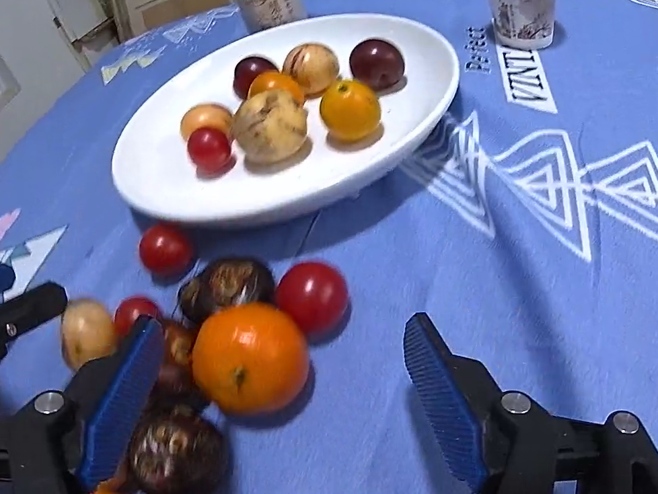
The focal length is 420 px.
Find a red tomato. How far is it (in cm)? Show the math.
Pixel: (314, 295)
Edge pixels: (289, 270), (340, 320)
Size in pixels = sqrt((340 - 289)^2 + (320 - 270)^2) = 71 px
Real size: about 3.0 cm
Depth = focal length * real size / size in pixels = 420 * 3.0 / 71 = 17.7 cm
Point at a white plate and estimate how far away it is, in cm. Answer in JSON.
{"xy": [153, 171], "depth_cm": 29.1}
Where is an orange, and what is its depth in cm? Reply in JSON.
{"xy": [250, 353], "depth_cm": 14.2}
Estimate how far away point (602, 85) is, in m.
0.23
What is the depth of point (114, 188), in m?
0.33
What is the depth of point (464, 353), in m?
0.15
